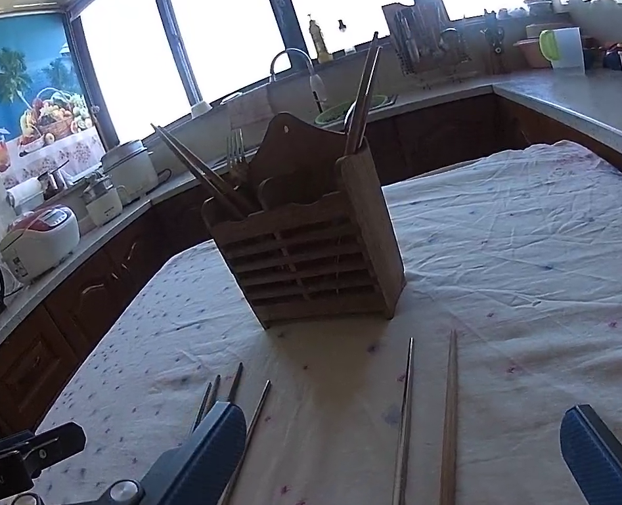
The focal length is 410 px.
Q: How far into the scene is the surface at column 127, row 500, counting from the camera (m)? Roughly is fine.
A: ~0.07 m
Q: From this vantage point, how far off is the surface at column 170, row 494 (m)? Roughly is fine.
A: ~0.07 m
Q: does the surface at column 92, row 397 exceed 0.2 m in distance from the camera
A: yep
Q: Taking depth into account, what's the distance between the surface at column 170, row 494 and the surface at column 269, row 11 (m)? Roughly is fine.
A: ~2.29 m
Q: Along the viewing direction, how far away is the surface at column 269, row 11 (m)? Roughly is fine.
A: ~1.91 m
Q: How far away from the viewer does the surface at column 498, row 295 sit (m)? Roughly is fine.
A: ~0.30 m
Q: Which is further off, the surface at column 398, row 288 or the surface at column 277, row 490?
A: the surface at column 398, row 288
